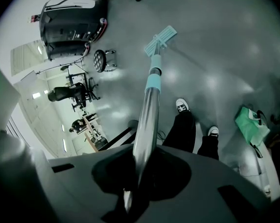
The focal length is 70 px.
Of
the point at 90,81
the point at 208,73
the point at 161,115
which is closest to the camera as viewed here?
the point at 208,73

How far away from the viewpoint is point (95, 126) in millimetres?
3509

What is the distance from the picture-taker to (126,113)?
1.31 m

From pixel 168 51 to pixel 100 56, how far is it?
2.846ft

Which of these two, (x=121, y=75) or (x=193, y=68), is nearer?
(x=193, y=68)

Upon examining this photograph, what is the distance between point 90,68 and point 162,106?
2.07 m

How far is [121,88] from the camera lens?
1.11 metres

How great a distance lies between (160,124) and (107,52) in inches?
48.91

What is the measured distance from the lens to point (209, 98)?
1.562ft

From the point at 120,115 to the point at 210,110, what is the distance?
1418 mm

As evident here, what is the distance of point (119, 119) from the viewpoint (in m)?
1.57

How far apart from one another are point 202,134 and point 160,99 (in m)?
0.61

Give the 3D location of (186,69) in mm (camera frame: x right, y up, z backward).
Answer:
(389, 357, -497)

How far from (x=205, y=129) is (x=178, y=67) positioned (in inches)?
26.27

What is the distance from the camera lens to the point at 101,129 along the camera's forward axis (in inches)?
134.82

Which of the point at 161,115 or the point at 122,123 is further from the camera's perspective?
the point at 122,123

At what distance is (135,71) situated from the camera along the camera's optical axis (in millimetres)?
810

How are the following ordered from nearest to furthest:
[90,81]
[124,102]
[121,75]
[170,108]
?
[170,108] < [121,75] < [124,102] < [90,81]

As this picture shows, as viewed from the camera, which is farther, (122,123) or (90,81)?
(90,81)

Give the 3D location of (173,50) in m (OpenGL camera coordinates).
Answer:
(0.287, 0.530, -0.482)

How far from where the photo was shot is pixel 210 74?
1.303ft

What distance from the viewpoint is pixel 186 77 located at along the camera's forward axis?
20.69 inches

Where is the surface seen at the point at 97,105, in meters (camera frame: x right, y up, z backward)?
(-1.396, 0.193, -2.226)
